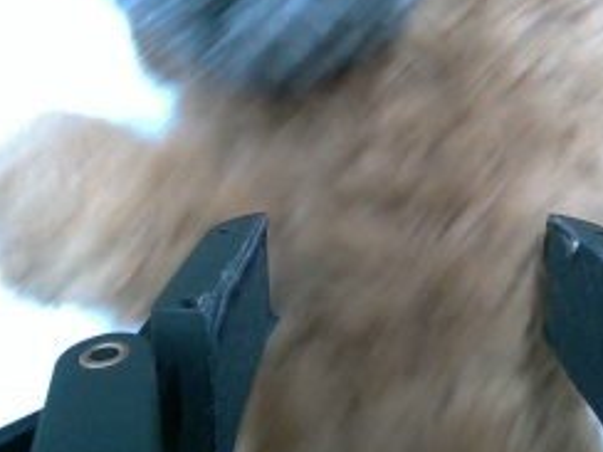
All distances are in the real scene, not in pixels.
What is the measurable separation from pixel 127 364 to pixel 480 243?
62mm

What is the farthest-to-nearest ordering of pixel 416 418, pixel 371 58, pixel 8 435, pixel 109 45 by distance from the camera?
pixel 109 45, pixel 371 58, pixel 416 418, pixel 8 435

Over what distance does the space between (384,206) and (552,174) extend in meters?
0.034

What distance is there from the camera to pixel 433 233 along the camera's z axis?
97 millimetres

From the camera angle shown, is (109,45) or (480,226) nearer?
(480,226)

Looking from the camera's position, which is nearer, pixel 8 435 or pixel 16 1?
pixel 8 435

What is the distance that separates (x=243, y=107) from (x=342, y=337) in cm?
5.2

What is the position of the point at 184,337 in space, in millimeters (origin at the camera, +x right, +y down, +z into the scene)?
(-15, 14, 72)

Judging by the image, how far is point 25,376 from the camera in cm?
22.3

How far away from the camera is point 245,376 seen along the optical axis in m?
0.084

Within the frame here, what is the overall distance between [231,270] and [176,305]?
0.43 inches

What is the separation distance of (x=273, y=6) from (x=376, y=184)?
52 millimetres

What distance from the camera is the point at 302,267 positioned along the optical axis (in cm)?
10.0

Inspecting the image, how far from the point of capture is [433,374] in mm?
92

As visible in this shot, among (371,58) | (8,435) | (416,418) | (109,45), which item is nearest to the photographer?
(8,435)

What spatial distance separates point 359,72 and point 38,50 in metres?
0.223

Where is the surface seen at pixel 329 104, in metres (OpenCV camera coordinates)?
(0.006, -0.025, 0.110)

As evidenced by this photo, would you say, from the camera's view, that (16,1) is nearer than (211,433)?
No

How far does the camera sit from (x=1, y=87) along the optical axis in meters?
0.272

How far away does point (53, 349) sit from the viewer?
8.81 inches

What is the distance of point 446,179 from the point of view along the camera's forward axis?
0.100 meters

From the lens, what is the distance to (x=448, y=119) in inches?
4.13

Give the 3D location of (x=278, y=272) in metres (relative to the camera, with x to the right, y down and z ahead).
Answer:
(-0.004, 0.009, 0.101)
